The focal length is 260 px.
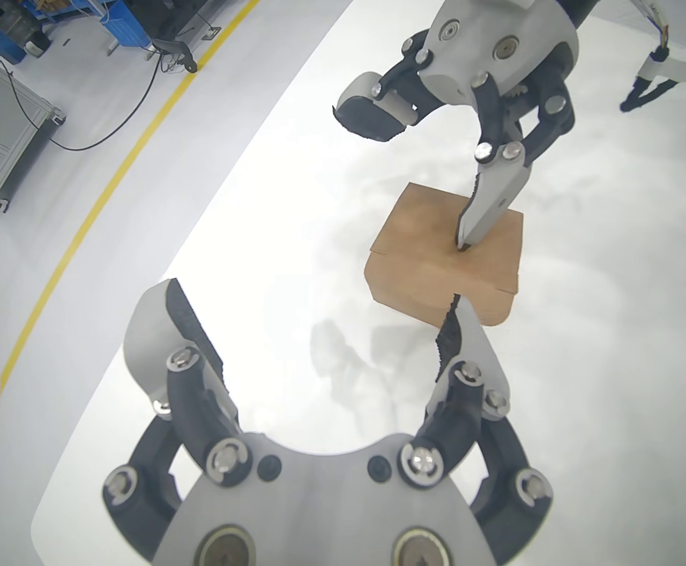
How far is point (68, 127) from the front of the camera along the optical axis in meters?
1.862

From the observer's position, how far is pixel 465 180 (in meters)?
0.268

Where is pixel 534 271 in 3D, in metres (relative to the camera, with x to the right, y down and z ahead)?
(0.193, -0.014, 0.233)

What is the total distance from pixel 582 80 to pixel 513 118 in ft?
0.885

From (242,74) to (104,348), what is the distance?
5.277 feet

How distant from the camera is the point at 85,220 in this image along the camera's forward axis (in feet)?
4.815

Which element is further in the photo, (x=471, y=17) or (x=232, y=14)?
(x=232, y=14)

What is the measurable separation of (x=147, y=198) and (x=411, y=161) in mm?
1532

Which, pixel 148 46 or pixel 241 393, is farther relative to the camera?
pixel 148 46

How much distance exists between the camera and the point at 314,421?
9.72 inches

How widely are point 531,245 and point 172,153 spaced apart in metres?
1.690

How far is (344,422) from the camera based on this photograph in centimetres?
24.0

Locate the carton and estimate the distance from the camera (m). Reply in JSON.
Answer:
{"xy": [446, 261], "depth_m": 0.164}

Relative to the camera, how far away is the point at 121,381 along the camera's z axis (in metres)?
0.309

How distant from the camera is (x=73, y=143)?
1.760 metres

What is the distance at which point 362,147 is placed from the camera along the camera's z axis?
1.011 ft

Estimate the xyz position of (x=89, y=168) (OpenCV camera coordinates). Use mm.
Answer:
(-1577, -780, 1593)

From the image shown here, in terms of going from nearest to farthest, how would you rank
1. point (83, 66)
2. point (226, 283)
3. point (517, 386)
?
point (517, 386) < point (226, 283) < point (83, 66)
